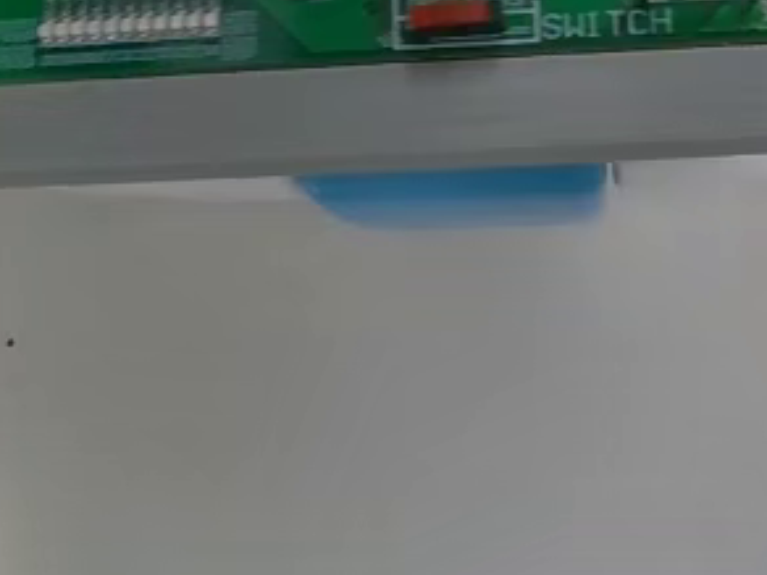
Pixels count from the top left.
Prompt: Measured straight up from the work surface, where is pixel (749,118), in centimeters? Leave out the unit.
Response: 14.3

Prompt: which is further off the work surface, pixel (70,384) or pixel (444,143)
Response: pixel (444,143)

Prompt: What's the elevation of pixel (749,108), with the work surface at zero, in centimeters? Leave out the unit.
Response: 14.3

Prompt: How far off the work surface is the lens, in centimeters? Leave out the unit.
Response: 25.6

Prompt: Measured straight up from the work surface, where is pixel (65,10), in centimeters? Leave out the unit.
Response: 14.3

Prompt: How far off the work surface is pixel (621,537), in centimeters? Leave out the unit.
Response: 0.0

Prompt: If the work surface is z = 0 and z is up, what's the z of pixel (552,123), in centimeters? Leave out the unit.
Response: 14.2

